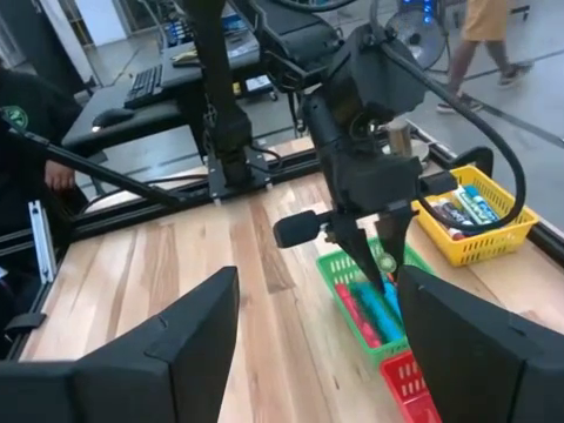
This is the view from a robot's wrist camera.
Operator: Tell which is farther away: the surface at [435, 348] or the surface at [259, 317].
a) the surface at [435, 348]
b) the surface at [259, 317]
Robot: b)
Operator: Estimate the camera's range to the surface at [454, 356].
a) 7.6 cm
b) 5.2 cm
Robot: a)
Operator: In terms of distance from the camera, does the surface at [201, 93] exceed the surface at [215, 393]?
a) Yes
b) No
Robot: a)
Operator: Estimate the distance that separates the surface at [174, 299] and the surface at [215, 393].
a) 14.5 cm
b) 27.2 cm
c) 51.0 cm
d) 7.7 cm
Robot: c)
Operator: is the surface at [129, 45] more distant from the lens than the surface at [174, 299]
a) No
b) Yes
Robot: b)
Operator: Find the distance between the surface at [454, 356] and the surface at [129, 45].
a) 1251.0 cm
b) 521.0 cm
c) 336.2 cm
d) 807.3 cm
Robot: b)
